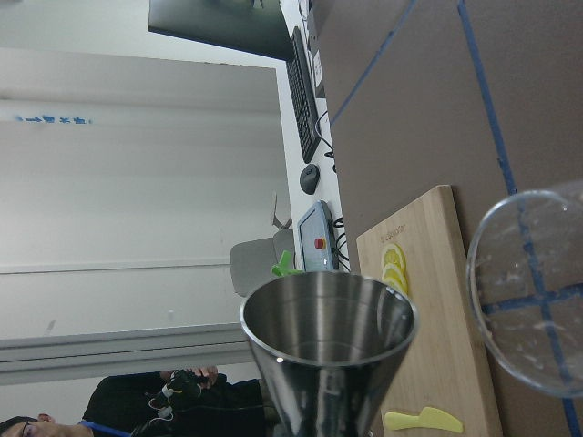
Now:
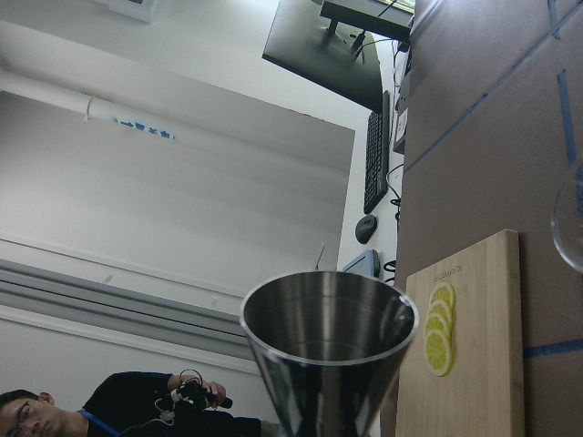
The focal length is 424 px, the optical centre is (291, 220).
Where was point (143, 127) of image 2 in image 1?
[53, 119]
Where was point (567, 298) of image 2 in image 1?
[509, 253]
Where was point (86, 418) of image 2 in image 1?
[89, 427]
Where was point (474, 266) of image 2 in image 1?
[415, 226]
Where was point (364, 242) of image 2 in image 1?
[311, 193]
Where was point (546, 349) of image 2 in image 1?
[498, 306]
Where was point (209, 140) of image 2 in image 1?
[128, 115]
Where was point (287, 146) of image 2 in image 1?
[212, 101]
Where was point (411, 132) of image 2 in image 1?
[327, 79]
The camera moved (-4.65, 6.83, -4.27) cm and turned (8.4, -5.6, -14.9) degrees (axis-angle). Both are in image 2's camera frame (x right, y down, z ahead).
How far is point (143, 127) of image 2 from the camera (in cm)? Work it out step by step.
Same point in image 1: (53, 119)
Lens distortion: small
Without the rotation = (53, 119) rotated by (-8.4, 5.6, 14.9) degrees = (134, 137)
Disparity in y = 137 - 127 = 10 px
Pixels from centre = 137 - 220 = -83 px
Depth = (focal length * move down - pixels from centre * move ahead) / disparity = (424 * 6.83 - (-83) * (-4.27)) / 10 = (2895.92 - 354.41) / 10 = 2541.51 / 10 = 254.2 cm
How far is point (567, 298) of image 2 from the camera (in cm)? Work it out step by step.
Same point in image 1: (509, 253)
Lens distortion: small
Without the rotation = (509, 253) rotated by (-8.4, 5.6, 14.9) degrees = (546, 386)
Disparity in y = 386 - 298 = 88 px
Pixels from centre = 386 - 220 = 166 px
Depth = (focal length * move down - pixels from centre * move ahead) / disparity = (424 * 6.83 - 166 * (-4.27)) / 88 = (2895.92 - (-708.82)) / 88 = 3604.74 / 88 = 41.0 cm
